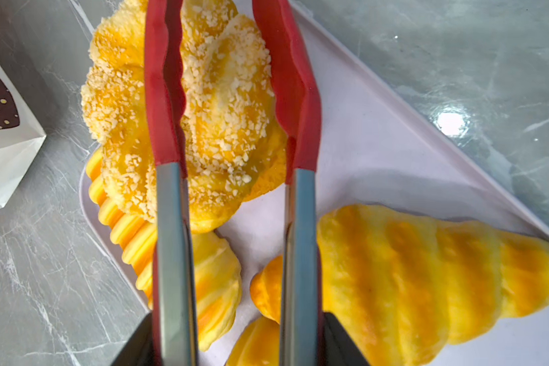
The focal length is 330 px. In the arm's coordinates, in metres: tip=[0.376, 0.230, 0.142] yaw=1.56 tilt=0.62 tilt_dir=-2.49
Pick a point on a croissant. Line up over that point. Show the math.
Croissant: pixel (435, 277)
Where the gripper would land: (243, 330)
Error right in the image ≈ 0.057 m
Error up in the image ≈ -0.006 m (measured in the arm's xy plane; from this camera angle, the point appears above the landing spot)
Image right, in the arm's axes = (cos(yaw), sin(yaw)) = (cos(1.56), sin(1.56)) = (0.011, 1.000)
Image up, in the arm's axes = (-sin(yaw), cos(yaw)) = (-1.000, 0.011)
Move = error right * image right + error up * image up = 0.057 * (0.011, 1.000) + (-0.006) * (-1.000, 0.011) = (0.007, 0.057) m
New position = tip + move = (0.376, 0.230) + (0.007, 0.057) = (0.383, 0.287) m
Length of the move = sqrt(0.007^2 + 0.057^2) = 0.057 m
Already lined up (within 0.02 m)? 0.057 >= 0.02, so no
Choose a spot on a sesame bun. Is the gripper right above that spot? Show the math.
Sesame bun: pixel (222, 96)
Where the gripper would land: (243, 330)
Error right in the image ≈ -0.030 m
Error up in the image ≈ 0.069 m
Image right, in the arm's axes = (cos(yaw), sin(yaw)) = (cos(1.56), sin(1.56)) = (0.011, 1.000)
Image up, in the arm's axes = (-sin(yaw), cos(yaw)) = (-1.000, 0.011)
Move = error right * image right + error up * image up = -0.030 * (0.011, 1.000) + 0.069 * (-1.000, 0.011) = (-0.069, -0.029) m
New position = tip + move = (0.376, 0.230) + (-0.069, -0.029) = (0.307, 0.201) m
Length of the move = sqrt((-0.069)^2 + (-0.029)^2) = 0.075 m
Lined up (within 0.02 m)? 0.075 >= 0.02, so no
